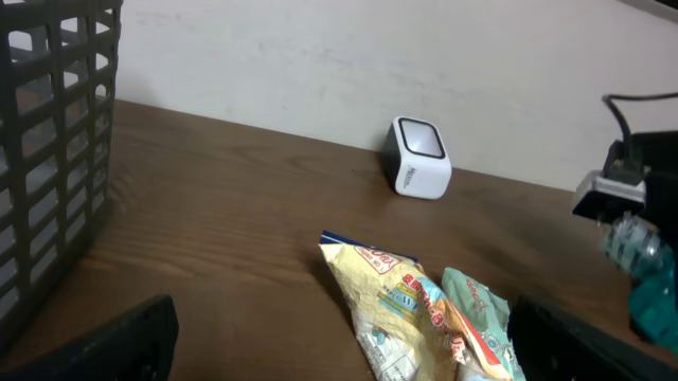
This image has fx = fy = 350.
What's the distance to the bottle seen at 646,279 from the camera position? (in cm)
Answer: 25.8 cm
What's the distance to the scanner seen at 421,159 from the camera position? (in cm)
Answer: 50.1 cm
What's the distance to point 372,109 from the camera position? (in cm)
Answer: 60.6 cm
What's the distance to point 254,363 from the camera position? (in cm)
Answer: 24.8 cm
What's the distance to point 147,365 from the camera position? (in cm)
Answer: 8.4 cm
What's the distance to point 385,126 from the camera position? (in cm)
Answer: 62.5 cm
